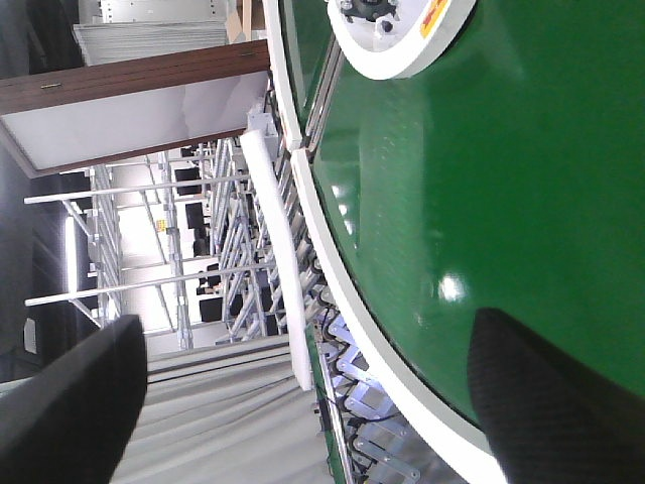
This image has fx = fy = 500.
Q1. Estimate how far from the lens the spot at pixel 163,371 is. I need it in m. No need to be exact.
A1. 2.19 meters.

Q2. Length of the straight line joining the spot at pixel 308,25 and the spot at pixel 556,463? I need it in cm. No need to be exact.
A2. 124 centimeters.

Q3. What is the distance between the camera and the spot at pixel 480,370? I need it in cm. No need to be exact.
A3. 12 centimeters.

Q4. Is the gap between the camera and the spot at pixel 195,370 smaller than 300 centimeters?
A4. Yes.

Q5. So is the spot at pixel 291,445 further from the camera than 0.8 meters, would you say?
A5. Yes.

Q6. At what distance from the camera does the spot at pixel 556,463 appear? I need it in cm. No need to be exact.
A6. 8 centimeters.

